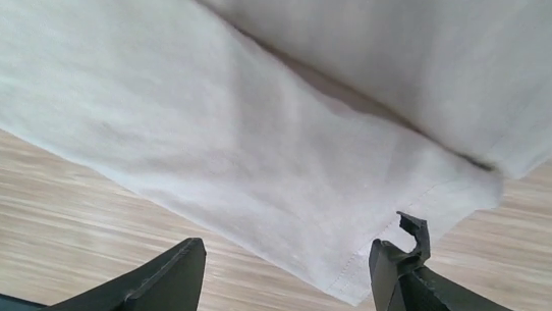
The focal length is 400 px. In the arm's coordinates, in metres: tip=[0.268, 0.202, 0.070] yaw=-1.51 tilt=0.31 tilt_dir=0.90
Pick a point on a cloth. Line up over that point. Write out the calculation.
Cloth: pixel (102, 59)
Spot straight below the gripper: (313, 169)
Offset right in the picture ≈ -0.096 m
Offset up in the picture ≈ 0.046 m
Picture right, in the arm's axes = (cos(yaw), sin(yaw)) = (cos(-1.51), sin(-1.51)) = (0.061, -0.998)
Picture up, in the arm's axes = (-sin(yaw), cos(yaw)) = (0.998, 0.061)
Move = offset right * picture right + offset up * picture up = -0.096 * (0.061, -0.998) + 0.046 * (0.998, 0.061) = (0.040, 0.099) m
Target = tip + move = (0.268, 0.202) + (0.040, 0.099) = (0.308, 0.301) m
Length of the move = sqrt(0.040^2 + 0.099^2) = 0.107 m
Lined up already (within 0.02 m)? 0.107 >= 0.02, so no
